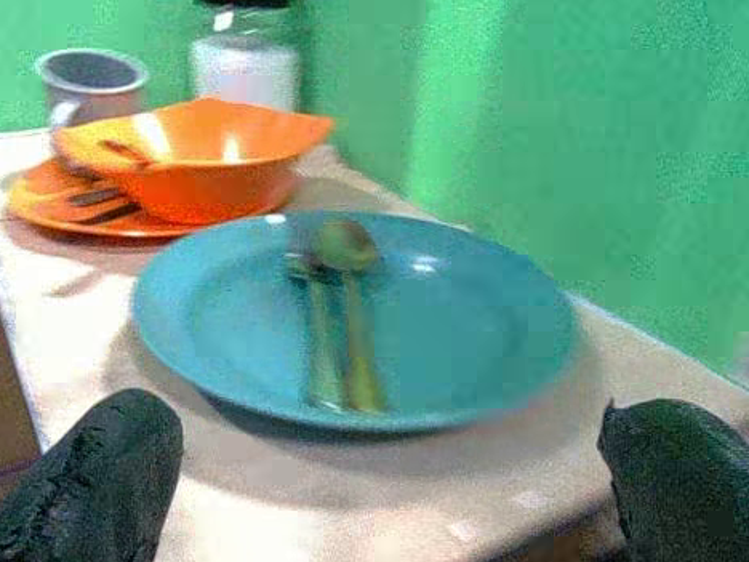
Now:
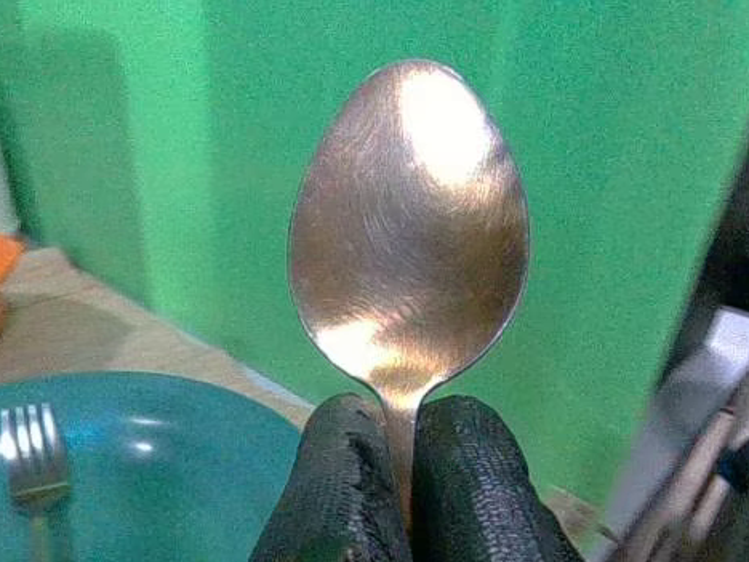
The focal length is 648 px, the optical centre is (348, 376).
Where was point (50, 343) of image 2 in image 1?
[327, 207]
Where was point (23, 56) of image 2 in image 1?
out of view
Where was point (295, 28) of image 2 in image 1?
out of view
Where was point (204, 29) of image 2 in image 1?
out of view
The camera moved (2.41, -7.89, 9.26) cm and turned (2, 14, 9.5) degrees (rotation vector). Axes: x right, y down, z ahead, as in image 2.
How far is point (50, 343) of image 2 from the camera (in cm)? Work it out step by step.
Match in image 1: (327, 207)
Lens distortion: small
With the camera's turn undone = (327, 207) rotated by (-2, -14, -9.5) degrees = (138, 244)
Disparity in y = 244 - 343 = -99 px
Pixels from centre = 244 - 376 = -132 px
Depth = (focal length * move down - pixels from centre * move ahead) / disparity = (648 * (-7.89) - (-132) * 9.26) / (-99) = (-5112.72 - (-1222.32)) / (-99) = -3890.4 / (-99) = 39.3 cm
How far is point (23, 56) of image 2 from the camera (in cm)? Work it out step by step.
Match in image 1: out of view, so can't triangulate
Estimated depth ≈ 42.4 cm
